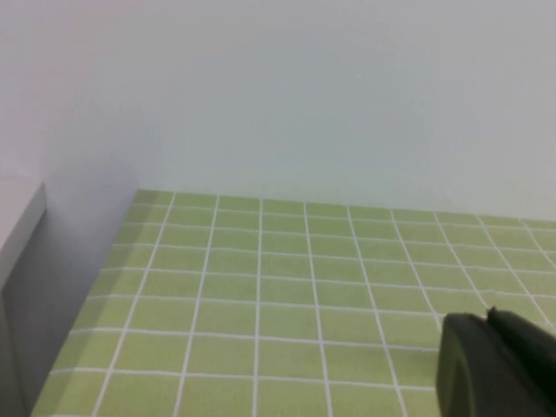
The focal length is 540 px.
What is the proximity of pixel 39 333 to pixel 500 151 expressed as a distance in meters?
0.581

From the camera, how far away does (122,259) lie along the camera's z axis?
0.469 m

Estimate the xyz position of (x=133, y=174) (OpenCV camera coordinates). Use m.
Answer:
(-0.152, -0.036, 0.570)

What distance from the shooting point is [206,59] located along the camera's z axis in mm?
509

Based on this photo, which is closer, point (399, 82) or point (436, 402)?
point (436, 402)

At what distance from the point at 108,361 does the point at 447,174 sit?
388 millimetres

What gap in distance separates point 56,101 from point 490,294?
1.447 feet

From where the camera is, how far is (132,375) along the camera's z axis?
0.355 meters

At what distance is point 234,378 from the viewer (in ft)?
1.183

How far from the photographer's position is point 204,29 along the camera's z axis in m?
0.495

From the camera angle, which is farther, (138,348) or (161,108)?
(161,108)

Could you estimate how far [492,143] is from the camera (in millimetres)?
559

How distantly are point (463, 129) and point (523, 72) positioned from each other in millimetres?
73

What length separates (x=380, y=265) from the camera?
49.6cm

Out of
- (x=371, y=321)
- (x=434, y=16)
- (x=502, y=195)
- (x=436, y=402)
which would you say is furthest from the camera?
(x=502, y=195)

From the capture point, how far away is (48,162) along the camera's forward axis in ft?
1.839

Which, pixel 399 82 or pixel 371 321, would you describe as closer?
pixel 371 321

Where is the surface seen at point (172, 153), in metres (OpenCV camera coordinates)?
(-0.109, -0.057, 0.559)

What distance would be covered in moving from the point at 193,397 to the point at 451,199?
0.371 metres

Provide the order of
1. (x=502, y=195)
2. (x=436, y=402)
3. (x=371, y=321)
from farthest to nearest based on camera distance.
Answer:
(x=502, y=195), (x=371, y=321), (x=436, y=402)

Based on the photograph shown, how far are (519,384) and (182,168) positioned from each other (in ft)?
1.675

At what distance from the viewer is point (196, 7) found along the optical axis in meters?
0.485

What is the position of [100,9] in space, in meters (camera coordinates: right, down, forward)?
(-0.158, -0.177, 0.485)
